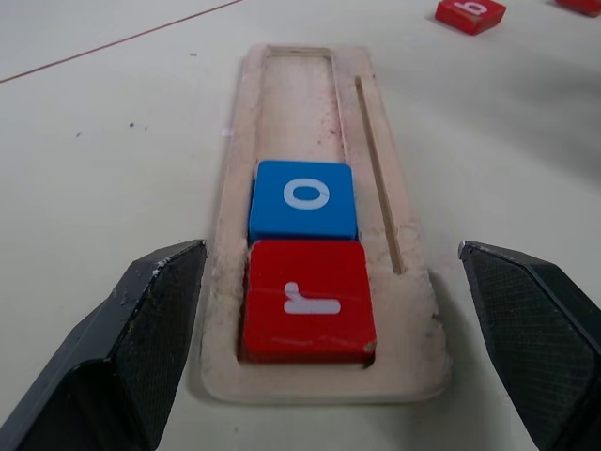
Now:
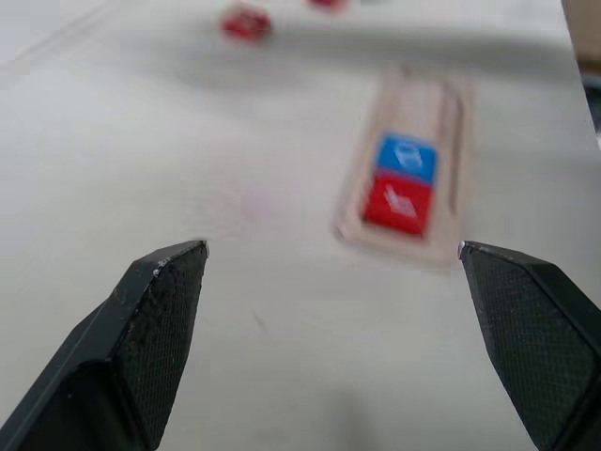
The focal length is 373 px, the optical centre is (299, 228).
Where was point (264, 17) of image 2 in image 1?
[498, 0]
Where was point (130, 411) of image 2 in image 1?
on the gripper
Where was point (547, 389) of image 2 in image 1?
on the gripper
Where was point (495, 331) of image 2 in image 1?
on the gripper
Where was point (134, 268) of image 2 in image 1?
on the gripper
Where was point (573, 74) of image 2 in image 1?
out of view
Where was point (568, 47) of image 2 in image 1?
out of view
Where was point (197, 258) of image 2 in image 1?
on the gripper
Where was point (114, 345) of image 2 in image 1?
on the gripper
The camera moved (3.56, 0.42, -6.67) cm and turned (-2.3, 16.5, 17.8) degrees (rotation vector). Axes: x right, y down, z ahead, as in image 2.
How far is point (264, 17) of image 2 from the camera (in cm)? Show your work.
Match in image 1: (498, 0)
Lens distortion: small
Without the rotation = (498, 0) rotated by (2.3, -16.5, -17.8) degrees = (306, -34)
Shift in y = -34 - 17 = -51 px
Pixels from centre = -34 - 228 = -262 px
Depth = (focal length * move down - pixels from centre * move ahead) / shift = (373 * 0.42 - (-262) * (-6.67)) / (-51) = (156.66 - 1747.54) / (-51) = -1590.88 / (-51) = 31.2 cm
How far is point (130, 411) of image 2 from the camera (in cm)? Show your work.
Match in image 1: it moves with the camera, so can't triangulate
Estimated depth: about 6.1 cm
